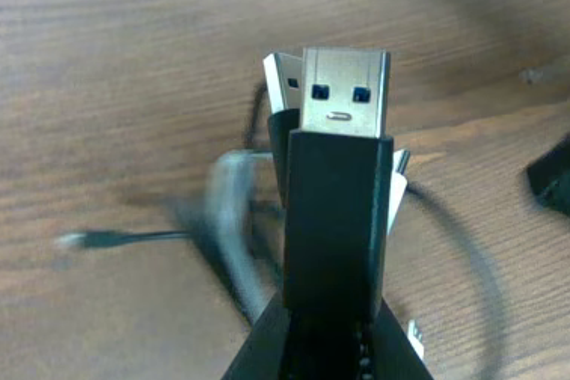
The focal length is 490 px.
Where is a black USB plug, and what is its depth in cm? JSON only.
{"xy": [341, 150], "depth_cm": 8.4}
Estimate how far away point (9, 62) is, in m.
0.370
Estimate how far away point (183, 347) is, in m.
0.308
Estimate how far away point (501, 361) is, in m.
0.328
